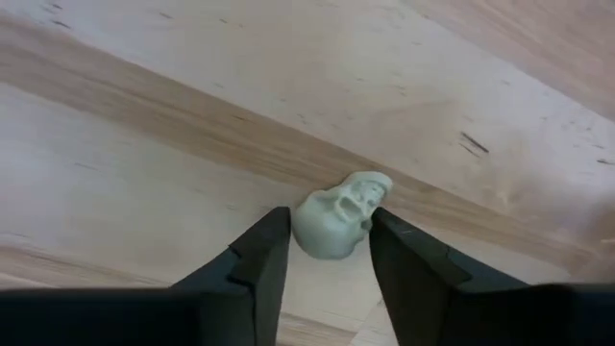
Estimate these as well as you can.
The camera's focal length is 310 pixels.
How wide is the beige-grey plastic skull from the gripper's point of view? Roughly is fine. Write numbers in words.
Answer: Two centimetres
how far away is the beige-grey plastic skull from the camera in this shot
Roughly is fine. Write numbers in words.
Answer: Nine centimetres
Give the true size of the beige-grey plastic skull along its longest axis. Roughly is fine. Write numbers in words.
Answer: Three centimetres
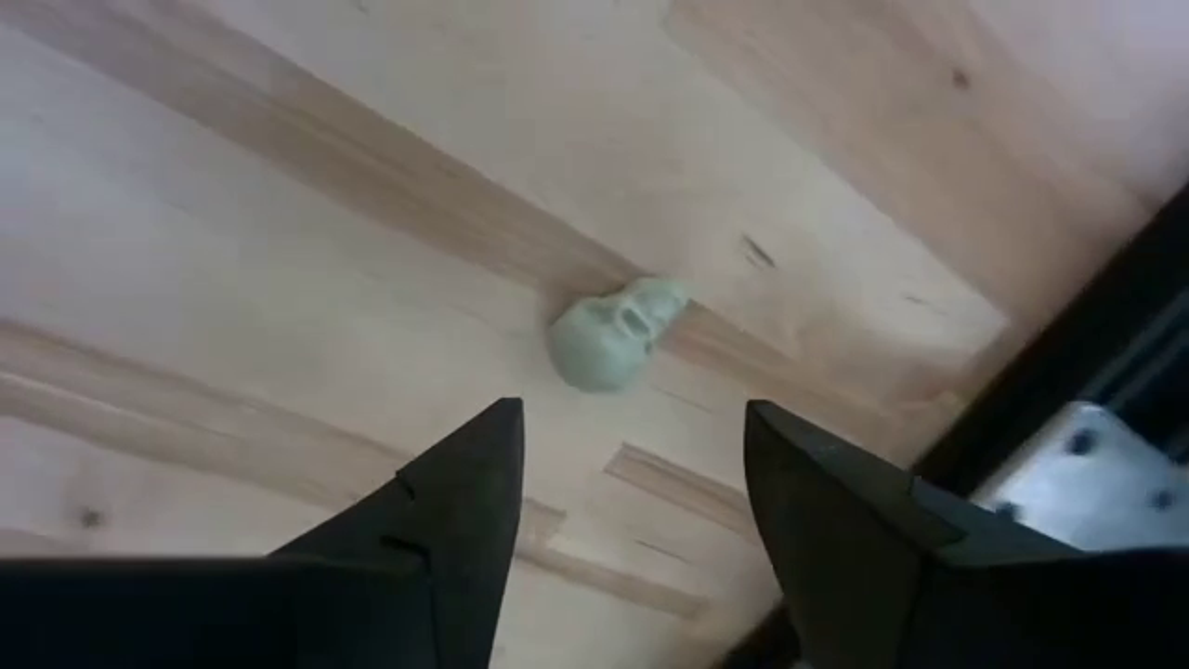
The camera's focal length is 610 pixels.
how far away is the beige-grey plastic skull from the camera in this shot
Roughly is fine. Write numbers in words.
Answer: Fourteen centimetres
